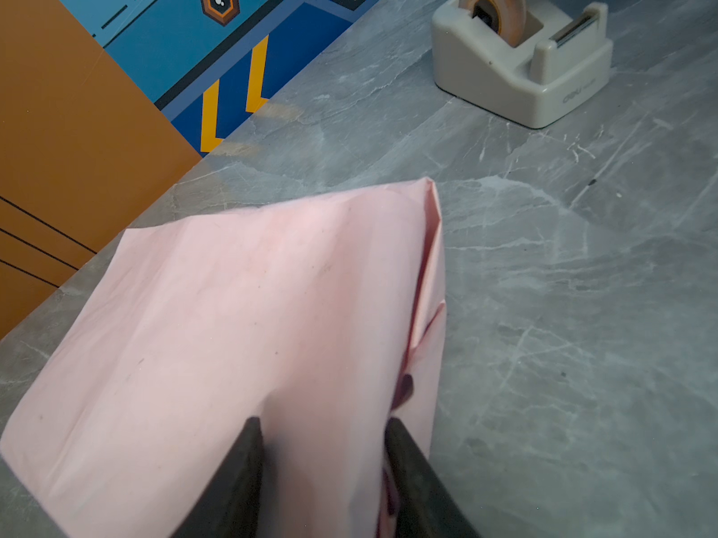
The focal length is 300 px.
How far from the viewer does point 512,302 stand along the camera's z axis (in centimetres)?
16.3

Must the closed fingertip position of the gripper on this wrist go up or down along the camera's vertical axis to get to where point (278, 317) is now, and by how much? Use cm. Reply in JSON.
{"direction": "up", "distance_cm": 3.3}

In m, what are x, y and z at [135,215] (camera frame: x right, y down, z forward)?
(-0.319, -0.071, 0.397)

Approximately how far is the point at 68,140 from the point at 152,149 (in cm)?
8.6

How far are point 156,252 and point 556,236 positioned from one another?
0.727 feet

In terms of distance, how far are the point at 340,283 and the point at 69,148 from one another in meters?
0.425

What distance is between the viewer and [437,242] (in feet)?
0.367

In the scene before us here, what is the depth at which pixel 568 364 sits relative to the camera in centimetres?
14.2

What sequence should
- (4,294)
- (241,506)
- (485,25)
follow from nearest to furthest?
(241,506) → (485,25) → (4,294)

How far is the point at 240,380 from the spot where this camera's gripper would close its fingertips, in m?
0.035

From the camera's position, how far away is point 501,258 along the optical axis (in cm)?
17.6

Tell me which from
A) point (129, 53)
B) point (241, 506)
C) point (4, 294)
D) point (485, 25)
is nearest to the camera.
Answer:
point (241, 506)

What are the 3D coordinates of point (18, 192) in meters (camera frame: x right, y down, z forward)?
(-0.407, -0.085, 0.314)

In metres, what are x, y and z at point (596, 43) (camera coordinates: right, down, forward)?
(0.132, -0.119, 0.185)

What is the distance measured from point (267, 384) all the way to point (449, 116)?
233 mm

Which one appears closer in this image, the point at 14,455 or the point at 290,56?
the point at 14,455

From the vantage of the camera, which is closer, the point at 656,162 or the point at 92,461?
the point at 92,461

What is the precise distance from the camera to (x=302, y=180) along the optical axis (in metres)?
0.281

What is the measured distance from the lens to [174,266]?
148 mm

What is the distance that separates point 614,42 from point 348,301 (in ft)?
0.855

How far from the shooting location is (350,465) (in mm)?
76

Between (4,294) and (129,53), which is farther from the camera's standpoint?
(4,294)

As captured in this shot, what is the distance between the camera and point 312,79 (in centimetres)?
37.7

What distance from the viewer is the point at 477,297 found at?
0.170 m

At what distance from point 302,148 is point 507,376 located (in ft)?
0.859

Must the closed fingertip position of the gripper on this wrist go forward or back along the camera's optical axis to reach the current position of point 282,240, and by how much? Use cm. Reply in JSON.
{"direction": "forward", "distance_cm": 3.2}

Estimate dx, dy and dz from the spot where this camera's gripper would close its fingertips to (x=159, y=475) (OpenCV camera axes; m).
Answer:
(-0.058, 0.018, 0.005)
